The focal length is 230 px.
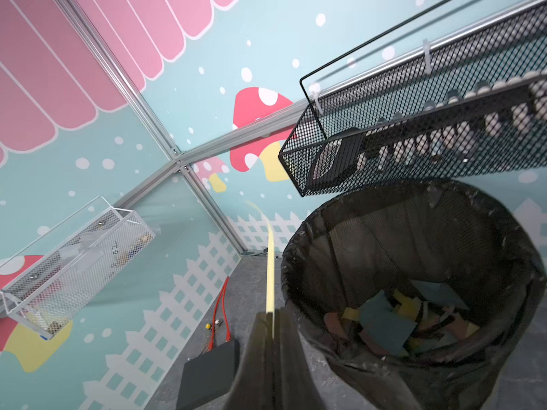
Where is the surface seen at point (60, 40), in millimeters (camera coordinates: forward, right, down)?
(567, -538, -388)

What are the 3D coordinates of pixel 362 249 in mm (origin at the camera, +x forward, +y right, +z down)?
(438, 170, 79)

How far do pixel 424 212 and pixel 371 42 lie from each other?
25.7cm

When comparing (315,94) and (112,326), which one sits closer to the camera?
(315,94)

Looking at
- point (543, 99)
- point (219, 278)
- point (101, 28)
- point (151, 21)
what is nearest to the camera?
point (543, 99)

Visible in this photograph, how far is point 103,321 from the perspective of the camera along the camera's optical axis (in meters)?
0.606

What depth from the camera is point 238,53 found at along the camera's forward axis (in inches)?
18.33

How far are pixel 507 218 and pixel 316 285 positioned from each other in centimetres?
24.9

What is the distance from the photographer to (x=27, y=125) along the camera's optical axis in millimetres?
517

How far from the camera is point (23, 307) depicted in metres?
0.392

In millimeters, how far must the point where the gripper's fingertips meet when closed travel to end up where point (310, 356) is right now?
506

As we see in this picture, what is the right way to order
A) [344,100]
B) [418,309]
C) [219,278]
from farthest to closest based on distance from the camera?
[219,278] > [418,309] > [344,100]

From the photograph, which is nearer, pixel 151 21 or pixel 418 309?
pixel 418 309

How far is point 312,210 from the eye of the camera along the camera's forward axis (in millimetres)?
643

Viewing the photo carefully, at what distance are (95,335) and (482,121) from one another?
85.2 centimetres

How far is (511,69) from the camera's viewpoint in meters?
0.273

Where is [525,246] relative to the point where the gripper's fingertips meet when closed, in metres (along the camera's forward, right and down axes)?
(0.113, 0.229, -0.013)

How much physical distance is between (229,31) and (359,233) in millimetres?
444

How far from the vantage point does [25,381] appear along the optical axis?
49.7 centimetres

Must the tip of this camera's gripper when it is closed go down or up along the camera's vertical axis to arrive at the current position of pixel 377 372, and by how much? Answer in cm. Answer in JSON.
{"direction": "down", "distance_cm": 7.5}

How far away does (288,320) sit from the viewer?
0.085 metres

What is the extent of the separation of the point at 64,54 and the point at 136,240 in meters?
0.482

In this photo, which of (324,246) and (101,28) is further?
(101,28)

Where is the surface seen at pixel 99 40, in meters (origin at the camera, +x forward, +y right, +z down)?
(0.609, -0.471, -0.416)

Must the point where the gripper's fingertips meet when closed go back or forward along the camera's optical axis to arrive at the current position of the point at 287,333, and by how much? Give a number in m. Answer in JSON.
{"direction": "back", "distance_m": 0.018}

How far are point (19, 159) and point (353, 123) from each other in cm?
71.7

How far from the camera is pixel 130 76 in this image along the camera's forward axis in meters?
0.654
